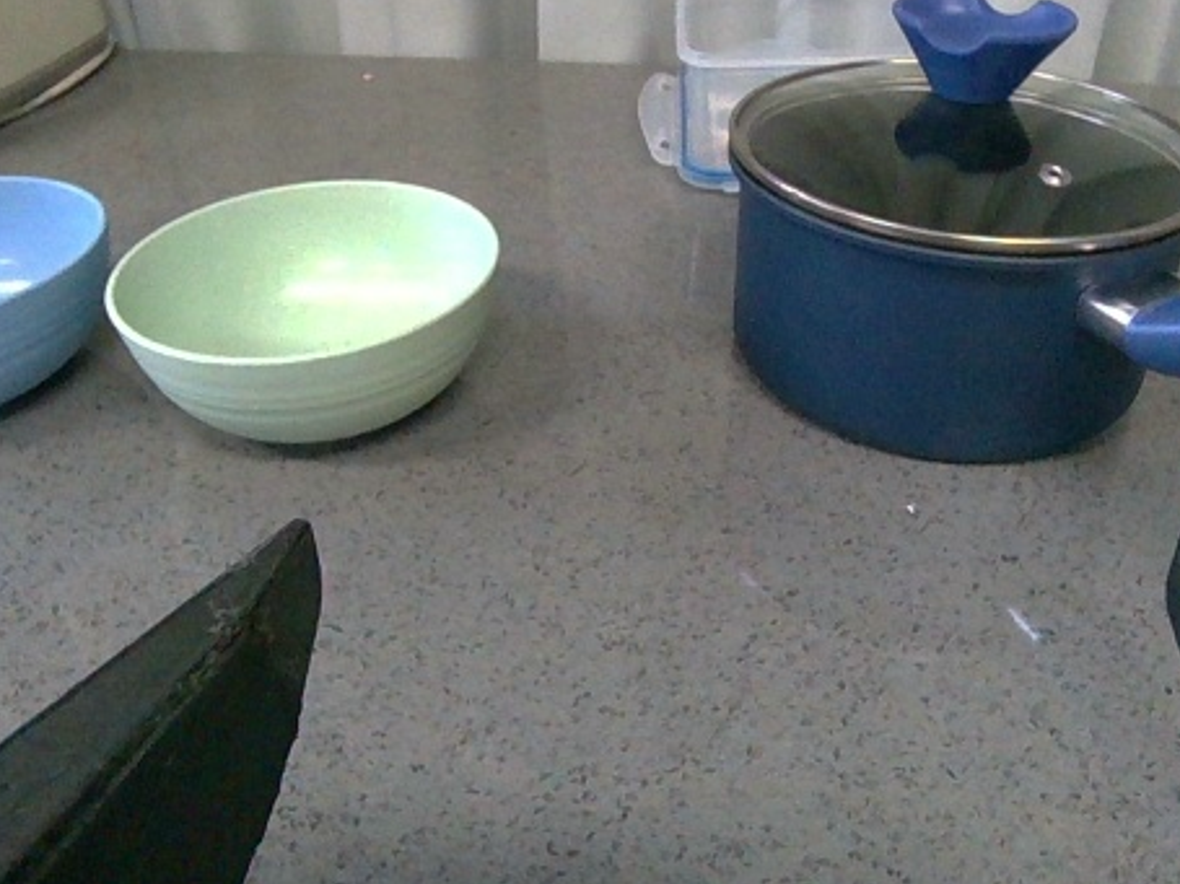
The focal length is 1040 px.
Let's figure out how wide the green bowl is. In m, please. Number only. 0.123
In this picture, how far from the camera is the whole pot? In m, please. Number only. 0.305
